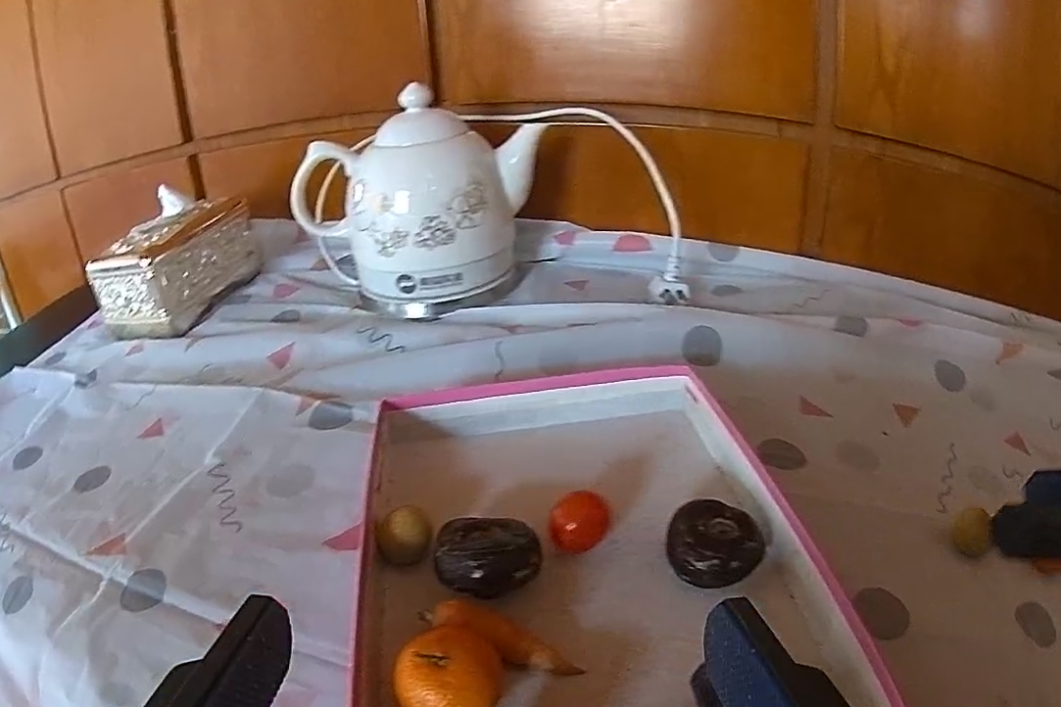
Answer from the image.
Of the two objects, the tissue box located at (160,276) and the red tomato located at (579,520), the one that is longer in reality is the tissue box.
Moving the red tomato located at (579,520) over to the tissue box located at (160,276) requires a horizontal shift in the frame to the left.
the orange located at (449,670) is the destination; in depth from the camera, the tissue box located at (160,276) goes closer
